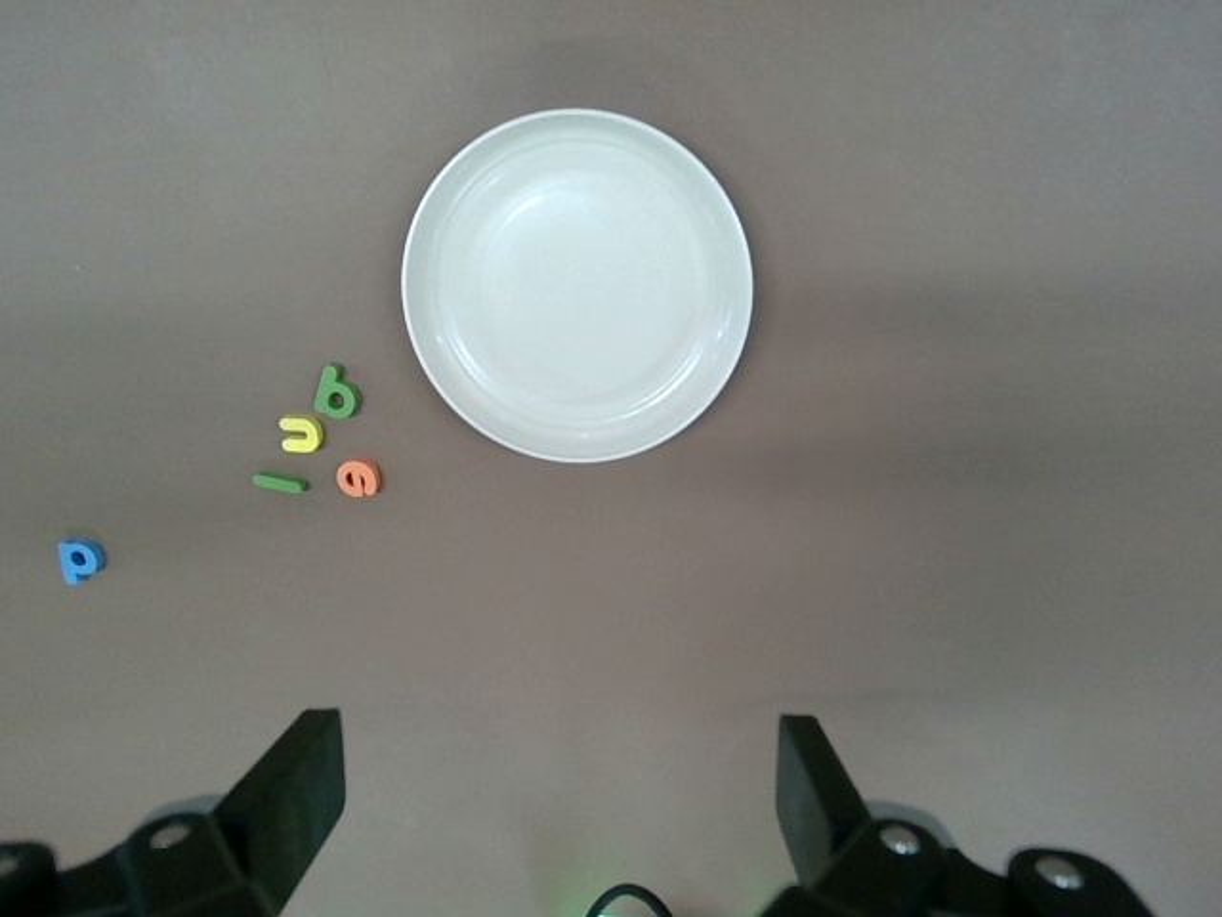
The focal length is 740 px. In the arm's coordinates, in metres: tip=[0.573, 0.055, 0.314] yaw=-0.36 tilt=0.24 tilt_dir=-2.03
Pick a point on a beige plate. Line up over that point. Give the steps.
Beige plate: at (575, 283)
Spot straight below the gripper: (604, 384)
Error right in the image ≈ -0.017 m
Error up in the image ≈ 0.061 m
Image right, in the arm's axes = (cos(yaw), sin(yaw)) = (cos(-0.36), sin(-0.36)) = (0.936, -0.352)
Image up, in the arm's axes = (-sin(yaw), cos(yaw)) = (0.352, 0.936)
Move = error right * image right + error up * image up = -0.017 * (0.936, -0.352) + 0.061 * (0.352, 0.936) = (0.006, 0.063) m
New position = tip + move = (0.573, 0.055) + (0.006, 0.063) = (0.579, 0.118) m
Length of the move = sqrt(0.006^2 + 0.063^2) = 0.063 m
Lined up already (within 0.02 m)? 0.063 >= 0.02, so no
